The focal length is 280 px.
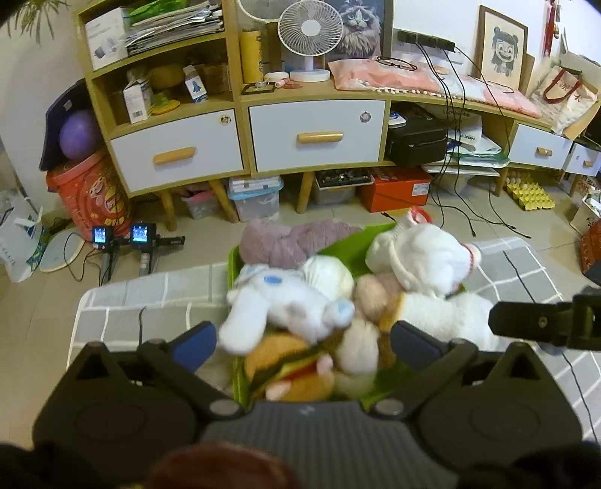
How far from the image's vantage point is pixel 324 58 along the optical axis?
0.74m

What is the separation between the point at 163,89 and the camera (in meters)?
0.63

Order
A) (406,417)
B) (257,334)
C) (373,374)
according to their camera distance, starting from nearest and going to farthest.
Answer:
(406,417)
(257,334)
(373,374)

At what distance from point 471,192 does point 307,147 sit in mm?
768

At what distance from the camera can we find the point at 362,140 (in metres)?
0.74

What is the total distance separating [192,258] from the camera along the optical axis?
0.83 metres

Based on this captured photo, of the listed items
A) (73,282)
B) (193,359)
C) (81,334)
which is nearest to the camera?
(193,359)

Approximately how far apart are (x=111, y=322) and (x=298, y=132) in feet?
2.05

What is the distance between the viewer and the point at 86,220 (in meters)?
0.76

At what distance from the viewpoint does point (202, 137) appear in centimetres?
65.4

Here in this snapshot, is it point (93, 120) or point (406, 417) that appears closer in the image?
point (406, 417)

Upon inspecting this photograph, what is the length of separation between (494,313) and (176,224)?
0.97 meters

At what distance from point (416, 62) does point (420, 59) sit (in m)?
0.08

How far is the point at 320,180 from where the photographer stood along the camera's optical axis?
84.6 centimetres

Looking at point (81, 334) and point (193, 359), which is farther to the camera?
point (81, 334)

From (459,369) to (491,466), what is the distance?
0.04m

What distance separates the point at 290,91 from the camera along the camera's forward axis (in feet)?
2.12

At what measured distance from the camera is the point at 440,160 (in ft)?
2.56

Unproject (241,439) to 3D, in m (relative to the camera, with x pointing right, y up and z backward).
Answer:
(-0.013, -0.037, -0.048)

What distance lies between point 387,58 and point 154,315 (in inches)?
38.70

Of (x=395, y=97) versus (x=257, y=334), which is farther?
(x=395, y=97)

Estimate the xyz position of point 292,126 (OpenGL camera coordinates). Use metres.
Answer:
(-0.040, 0.348, -0.680)

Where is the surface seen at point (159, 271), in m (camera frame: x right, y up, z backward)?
(-0.463, -0.038, -0.791)
